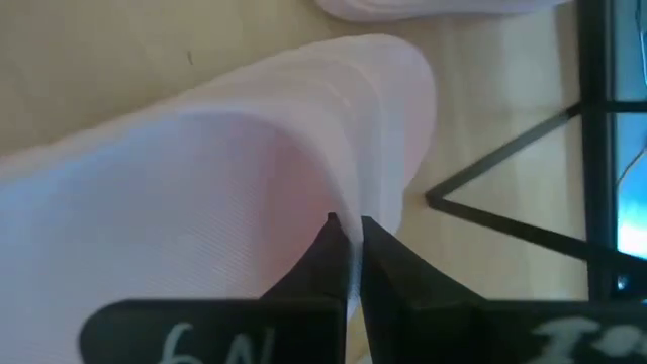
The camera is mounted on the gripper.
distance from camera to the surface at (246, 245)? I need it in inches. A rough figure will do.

Approx. 6 inches

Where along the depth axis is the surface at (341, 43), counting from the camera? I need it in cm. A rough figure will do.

Approx. 18 centimeters

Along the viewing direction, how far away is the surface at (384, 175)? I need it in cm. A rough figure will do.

Approx. 18 centimeters

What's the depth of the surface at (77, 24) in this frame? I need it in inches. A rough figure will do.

Approx. 5 inches

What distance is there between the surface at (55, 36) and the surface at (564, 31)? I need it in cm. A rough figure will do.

Approx. 34 centimeters

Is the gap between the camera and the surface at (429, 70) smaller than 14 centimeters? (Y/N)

N

